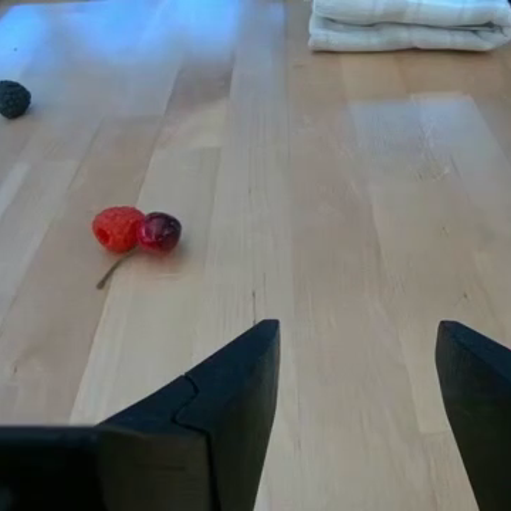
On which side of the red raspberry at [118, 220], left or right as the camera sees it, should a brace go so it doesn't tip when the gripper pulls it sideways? right
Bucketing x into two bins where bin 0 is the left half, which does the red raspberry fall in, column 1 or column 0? column 0
